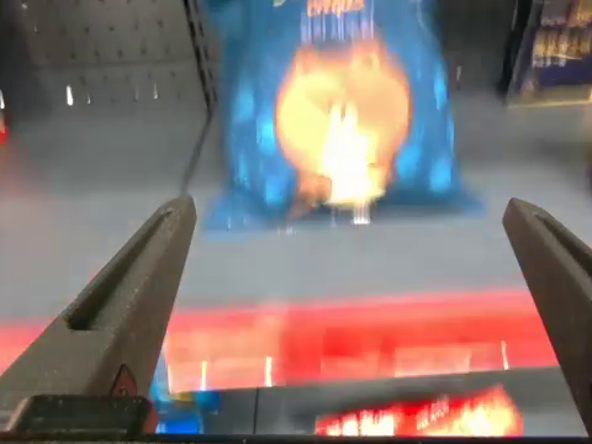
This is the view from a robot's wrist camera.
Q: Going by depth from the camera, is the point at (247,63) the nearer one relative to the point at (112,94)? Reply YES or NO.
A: YES
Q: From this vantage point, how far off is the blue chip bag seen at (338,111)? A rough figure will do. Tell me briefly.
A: Roughly 0.25 meters.
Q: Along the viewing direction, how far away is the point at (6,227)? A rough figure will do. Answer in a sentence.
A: The depth is 0.32 meters.
